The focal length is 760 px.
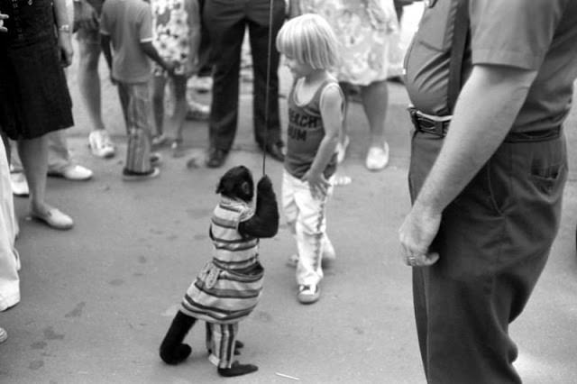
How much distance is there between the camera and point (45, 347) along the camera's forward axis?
11.0 ft

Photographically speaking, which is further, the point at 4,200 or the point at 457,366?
the point at 4,200

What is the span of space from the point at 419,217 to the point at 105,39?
3.68 metres

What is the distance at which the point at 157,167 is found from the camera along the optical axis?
539 centimetres

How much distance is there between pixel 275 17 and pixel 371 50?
701mm

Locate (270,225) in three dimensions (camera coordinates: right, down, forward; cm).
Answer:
(-7, 13, 292)

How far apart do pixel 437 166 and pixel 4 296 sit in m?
2.44

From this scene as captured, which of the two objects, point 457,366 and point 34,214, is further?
point 34,214

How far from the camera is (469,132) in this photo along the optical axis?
1.81 meters

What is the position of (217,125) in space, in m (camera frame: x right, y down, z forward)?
(-0.50, -0.47, 5.38)

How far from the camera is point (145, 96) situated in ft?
16.6

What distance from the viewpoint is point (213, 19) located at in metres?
5.12

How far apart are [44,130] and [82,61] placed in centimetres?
141

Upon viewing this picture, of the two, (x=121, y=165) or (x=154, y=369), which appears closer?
(x=154, y=369)

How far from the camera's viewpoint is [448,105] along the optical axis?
2.02m

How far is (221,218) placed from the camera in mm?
2975

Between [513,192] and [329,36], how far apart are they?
68.0 inches

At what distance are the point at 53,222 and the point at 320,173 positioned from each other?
5.85ft

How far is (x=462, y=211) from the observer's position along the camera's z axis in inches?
79.4

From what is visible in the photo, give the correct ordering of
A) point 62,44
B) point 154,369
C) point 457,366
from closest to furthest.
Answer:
point 457,366 → point 154,369 → point 62,44

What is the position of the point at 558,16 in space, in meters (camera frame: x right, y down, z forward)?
(0.62, -0.40, 1.75)

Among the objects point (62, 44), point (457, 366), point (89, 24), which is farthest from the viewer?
point (89, 24)

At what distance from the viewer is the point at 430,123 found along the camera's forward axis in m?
2.09
